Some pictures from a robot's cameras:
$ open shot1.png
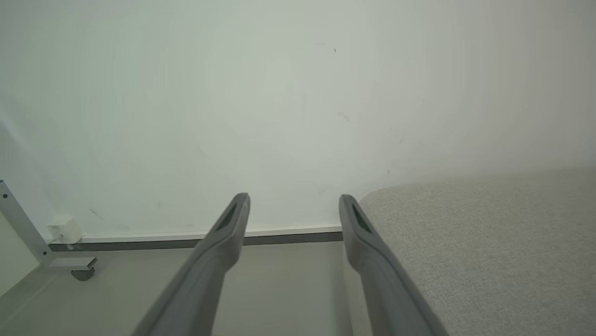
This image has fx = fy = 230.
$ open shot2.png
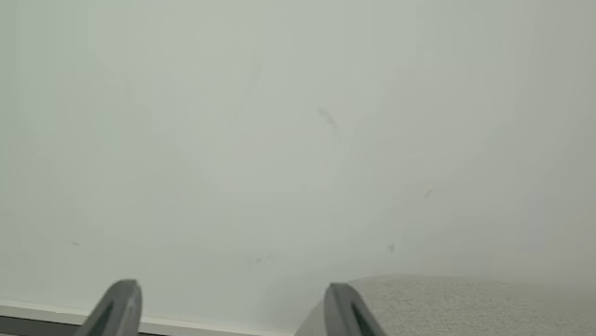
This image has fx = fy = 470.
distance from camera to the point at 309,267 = 717 mm.
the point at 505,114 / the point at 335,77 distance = 229 mm.
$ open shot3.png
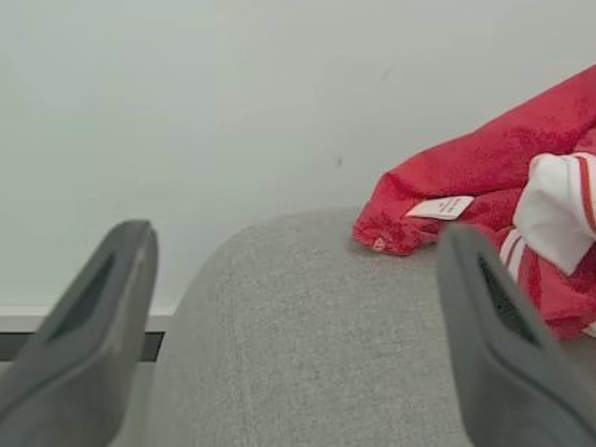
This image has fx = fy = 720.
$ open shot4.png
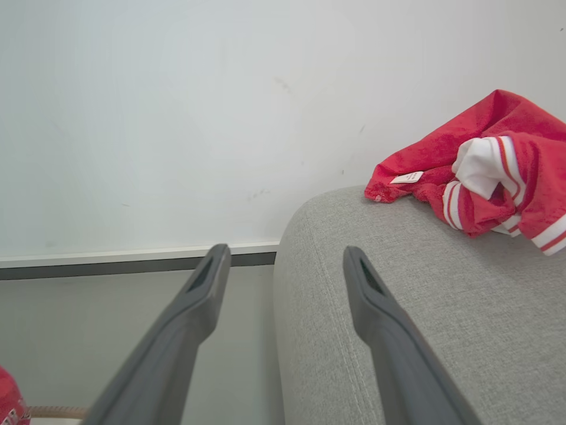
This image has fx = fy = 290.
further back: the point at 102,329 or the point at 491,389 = The point at 102,329.
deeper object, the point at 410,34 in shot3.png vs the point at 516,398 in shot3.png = The point at 410,34 in shot3.png.
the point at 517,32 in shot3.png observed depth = 651 mm.
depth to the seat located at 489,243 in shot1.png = 266 mm.
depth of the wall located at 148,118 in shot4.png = 547 mm.
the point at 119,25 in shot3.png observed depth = 604 mm.
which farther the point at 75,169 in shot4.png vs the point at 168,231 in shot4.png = The point at 168,231 in shot4.png.
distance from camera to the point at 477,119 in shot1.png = 592 mm.
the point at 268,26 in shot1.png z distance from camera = 523 mm.
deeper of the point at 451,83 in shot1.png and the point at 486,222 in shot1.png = The point at 451,83 in shot1.png.
